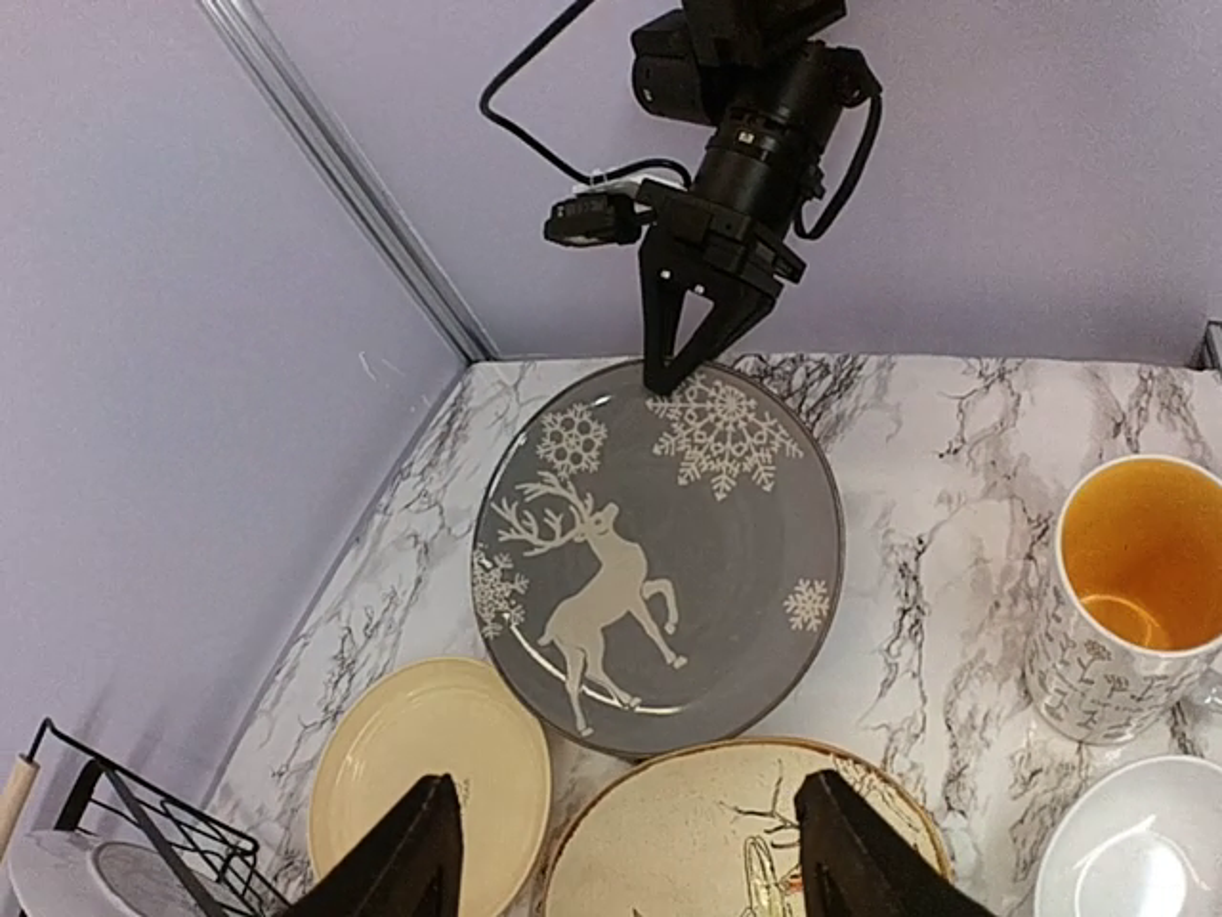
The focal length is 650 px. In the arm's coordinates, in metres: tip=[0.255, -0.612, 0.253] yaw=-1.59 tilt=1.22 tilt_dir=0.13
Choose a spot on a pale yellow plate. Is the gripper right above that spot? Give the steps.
Pale yellow plate: at (443, 715)
Spot straight below the gripper: (830, 902)
Offset right in the image ≈ -0.234 m
Offset up in the image ≈ 0.140 m
Image right, in the arm's axes = (cos(yaw), sin(yaw)) = (cos(-1.59), sin(-1.59)) = (-0.019, -1.000)
Image up, in the arm's axes = (-sin(yaw), cos(yaw)) = (1.000, -0.019)
Move = offset right × image right + offset up × image up = -0.234 × (-0.019, -1.000) + 0.140 × (1.000, -0.019) = (0.144, 0.231) m
Target = tip + move = (0.255, -0.612) + (0.144, 0.231) = (0.399, -0.381) m
Distance to move = √(0.144² + 0.231²) = 0.272 m
Lined up (within 0.02 m)? 0.272 ≥ 0.02, so no
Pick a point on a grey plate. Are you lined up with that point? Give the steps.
Grey plate: at (659, 553)
Spot straight below the gripper: (830, 902)
Offset right in the image ≈ -0.049 m
Offset up in the image ≈ 0.177 m
Image right, in the arm's axes = (cos(yaw), sin(yaw)) = (cos(-1.59), sin(-1.59)) = (-0.019, -1.000)
Image up, in the arm's axes = (-sin(yaw), cos(yaw)) = (1.000, -0.019)
Move = offset right × image right + offset up × image up = -0.049 × (-0.019, -1.000) + 0.177 × (1.000, -0.019) = (0.178, 0.046) m
Target = tip + move = (0.255, -0.612) + (0.178, 0.046) = (0.433, -0.566) m
Distance to move = √(0.178² + 0.046²) = 0.184 m
Lined up (within 0.02 m)? 0.184 ≥ 0.02, so no
